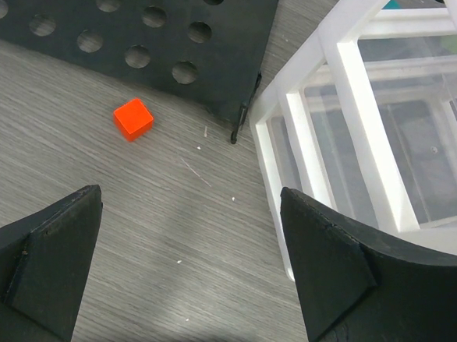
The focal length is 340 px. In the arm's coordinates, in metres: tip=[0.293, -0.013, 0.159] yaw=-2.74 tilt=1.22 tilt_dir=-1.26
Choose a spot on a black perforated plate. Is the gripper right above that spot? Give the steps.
Black perforated plate: pixel (162, 26)
Where the gripper would land: (154, 233)
Gap right in the image: about -0.001 m
Gap up in the image: about 0.194 m
Image right, in the arm's axes = (cos(yaw), sin(yaw)) = (cos(-2.74), sin(-2.74)) = (-0.920, -0.391)
Image up, in the arm's axes = (-sin(yaw), cos(yaw)) = (0.391, -0.920)
Move = gap right * image right + gap up * image up = -0.001 * (-0.920, -0.391) + 0.194 * (0.391, -0.920) = (0.077, -0.178) m
New position = tip + move = (0.293, -0.013) + (0.077, -0.178) = (0.370, -0.191) m
Length of the move = sqrt(0.077^2 + (-0.178)^2) = 0.194 m
Lined up (within 0.02 m)? 0.194 >= 0.02, so no
